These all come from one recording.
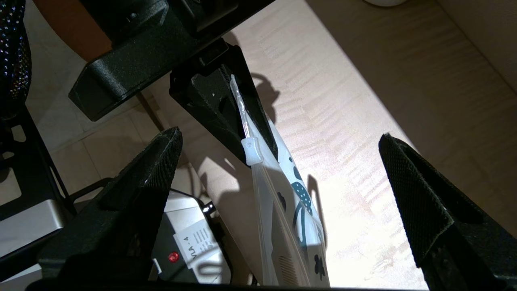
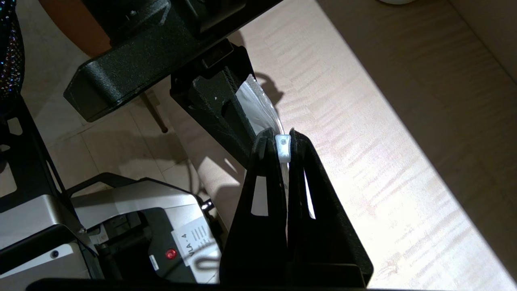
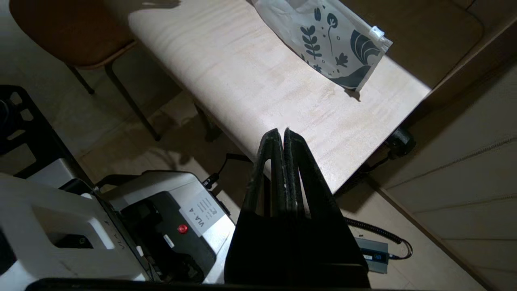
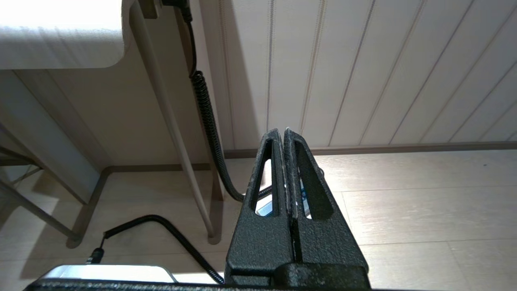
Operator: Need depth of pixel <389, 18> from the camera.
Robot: 68.7 cm
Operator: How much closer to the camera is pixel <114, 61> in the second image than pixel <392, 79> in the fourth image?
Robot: 78.4 cm
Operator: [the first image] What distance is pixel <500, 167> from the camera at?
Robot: 27.5 cm
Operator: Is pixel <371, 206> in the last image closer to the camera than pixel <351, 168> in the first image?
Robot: No
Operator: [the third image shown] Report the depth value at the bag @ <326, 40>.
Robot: 28.3 cm
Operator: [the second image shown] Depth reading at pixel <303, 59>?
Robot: 28.5 cm
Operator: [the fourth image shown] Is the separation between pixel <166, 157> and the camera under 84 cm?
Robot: No
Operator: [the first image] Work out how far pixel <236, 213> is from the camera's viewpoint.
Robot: 25.9 cm
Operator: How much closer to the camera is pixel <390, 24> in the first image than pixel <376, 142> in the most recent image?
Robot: 87.0 cm
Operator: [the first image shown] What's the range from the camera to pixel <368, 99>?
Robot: 28.8 cm
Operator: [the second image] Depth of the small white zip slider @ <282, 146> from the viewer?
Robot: 11.3 cm
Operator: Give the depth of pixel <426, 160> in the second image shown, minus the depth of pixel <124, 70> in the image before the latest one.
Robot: -103.8 cm
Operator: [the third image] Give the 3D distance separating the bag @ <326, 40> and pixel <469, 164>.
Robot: 56.5 cm
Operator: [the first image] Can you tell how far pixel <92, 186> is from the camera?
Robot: 79.0 cm
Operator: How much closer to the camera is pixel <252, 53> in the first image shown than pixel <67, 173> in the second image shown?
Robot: 73.0 cm
